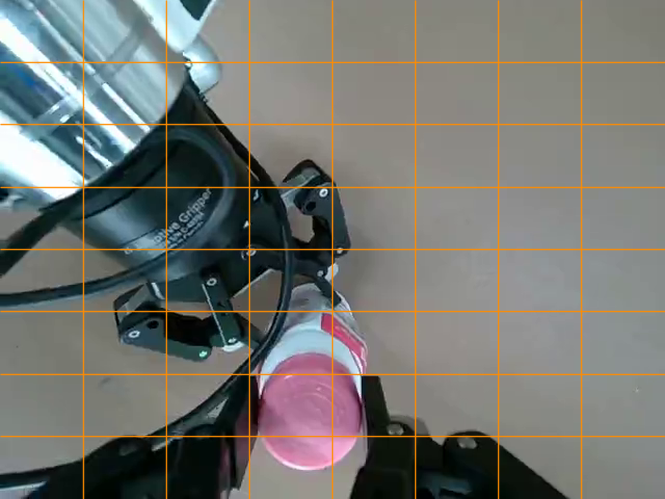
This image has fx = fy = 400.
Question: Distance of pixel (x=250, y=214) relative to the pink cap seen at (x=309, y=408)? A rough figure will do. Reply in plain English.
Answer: In the real scene, the pink cap seen at (x=309, y=408) and pixel (x=250, y=214) are separated by 10 centimetres, point to point.

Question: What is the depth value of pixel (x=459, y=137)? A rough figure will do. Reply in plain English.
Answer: The z-distance from the camera to pixel (x=459, y=137) is 33 centimetres.

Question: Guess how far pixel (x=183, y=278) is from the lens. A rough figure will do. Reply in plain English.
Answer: The distance between the lens and pixel (x=183, y=278) is 20 centimetres.

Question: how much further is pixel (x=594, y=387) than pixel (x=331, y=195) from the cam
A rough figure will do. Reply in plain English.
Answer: Pixel (x=594, y=387) sits deeper in the scene than pixel (x=331, y=195), by 13 centimetres.

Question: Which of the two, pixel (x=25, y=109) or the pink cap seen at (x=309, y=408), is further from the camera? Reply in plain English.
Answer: Measured from the camera, the farther of pixel (x=25, y=109) and the pink cap seen at (x=309, y=408) is the pink cap seen at (x=309, y=408).

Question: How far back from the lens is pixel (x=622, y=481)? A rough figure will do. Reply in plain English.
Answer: Along the camera's viewing axis, pixel (x=622, y=481) is 36 centimetres out.

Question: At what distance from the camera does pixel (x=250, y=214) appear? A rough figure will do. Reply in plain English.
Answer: From the viewpoint of this photo, pixel (x=250, y=214) is 20 centimetres away.

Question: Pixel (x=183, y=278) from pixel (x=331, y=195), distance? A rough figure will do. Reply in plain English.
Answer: Going straight from pixel (x=183, y=278) to pixel (x=331, y=195) covers 9 centimetres.

